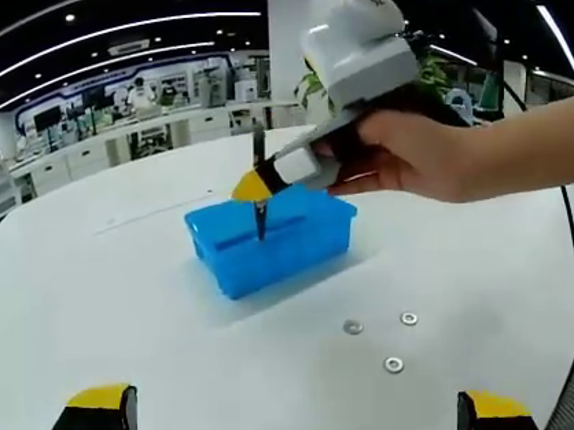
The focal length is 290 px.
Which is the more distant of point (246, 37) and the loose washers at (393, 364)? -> Point (246, 37).
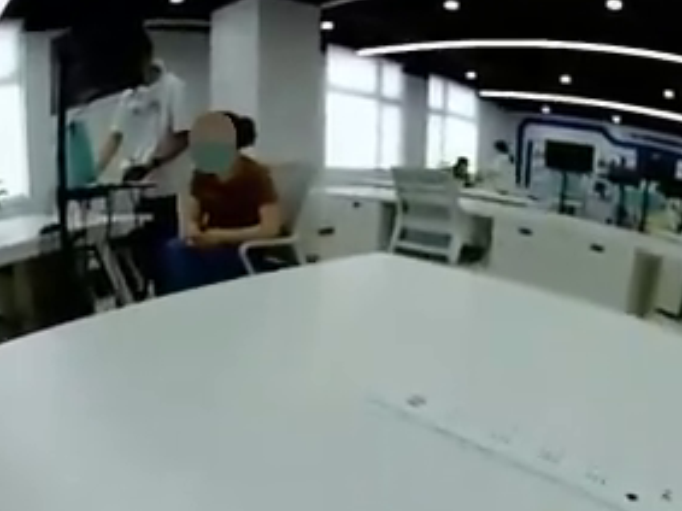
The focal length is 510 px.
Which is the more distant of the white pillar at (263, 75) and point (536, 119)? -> Point (536, 119).
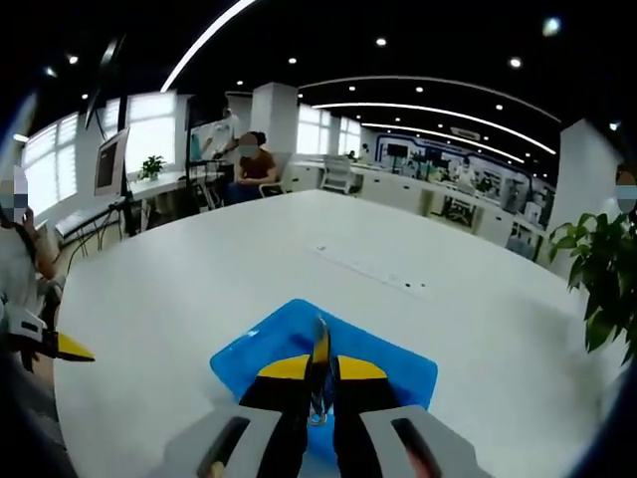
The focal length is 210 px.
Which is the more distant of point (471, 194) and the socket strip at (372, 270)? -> Point (471, 194).
